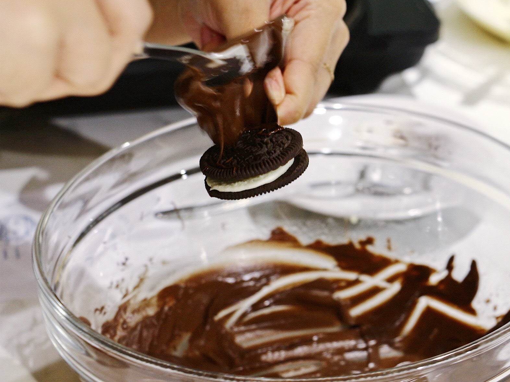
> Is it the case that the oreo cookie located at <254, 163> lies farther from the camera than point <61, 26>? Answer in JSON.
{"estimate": true}
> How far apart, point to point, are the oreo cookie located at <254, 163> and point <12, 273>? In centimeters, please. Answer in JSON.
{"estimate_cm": 15.7}
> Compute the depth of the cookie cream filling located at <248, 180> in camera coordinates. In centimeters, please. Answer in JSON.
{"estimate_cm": 41.8}
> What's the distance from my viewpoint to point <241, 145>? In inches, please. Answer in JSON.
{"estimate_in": 16.8}
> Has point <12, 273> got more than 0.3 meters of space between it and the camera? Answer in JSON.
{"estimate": true}
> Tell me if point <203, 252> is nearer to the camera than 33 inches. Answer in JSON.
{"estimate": true}
